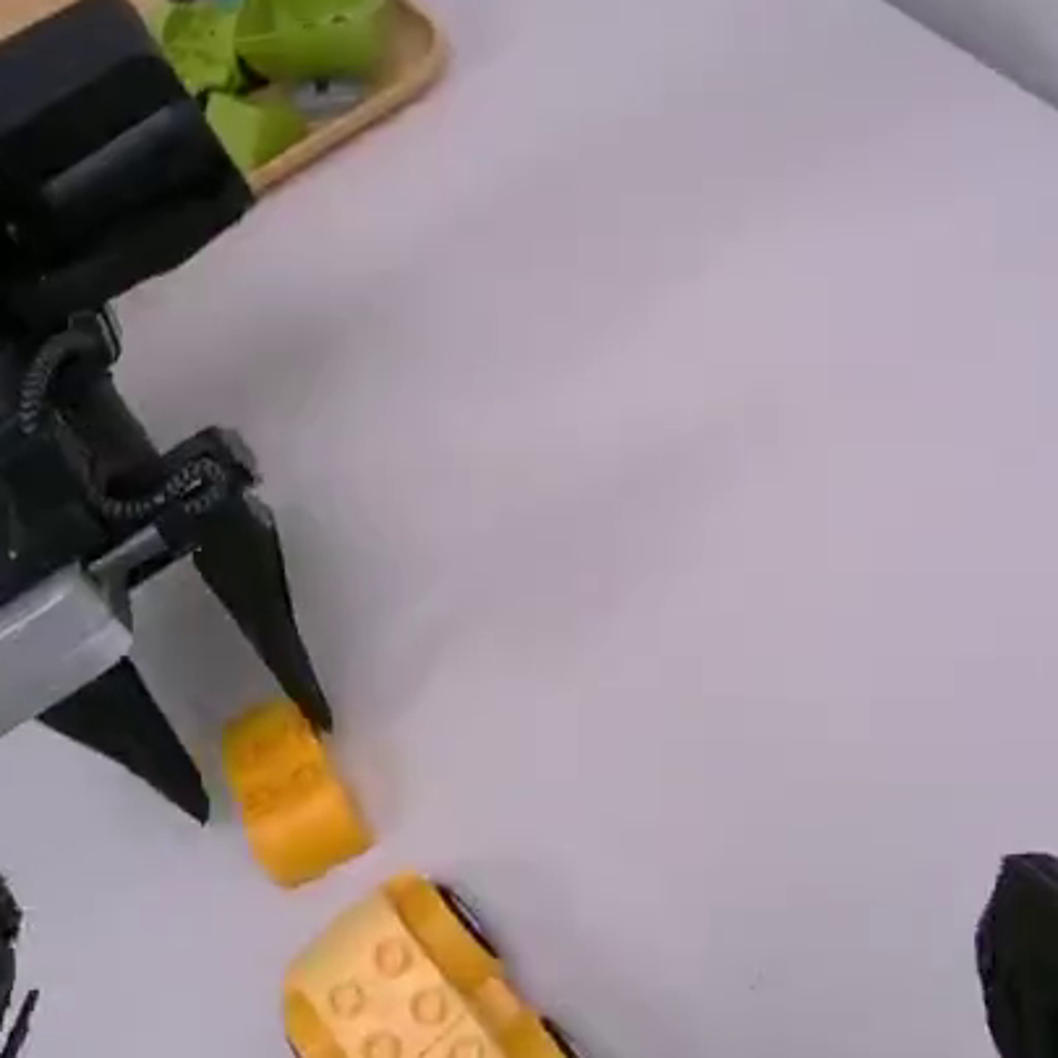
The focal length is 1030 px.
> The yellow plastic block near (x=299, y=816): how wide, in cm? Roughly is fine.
Around 3 centimeters.
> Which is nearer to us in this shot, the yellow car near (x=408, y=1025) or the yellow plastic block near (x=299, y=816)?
The yellow car.
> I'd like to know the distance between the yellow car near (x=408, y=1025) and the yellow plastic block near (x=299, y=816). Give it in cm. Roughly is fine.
Around 8 centimeters.
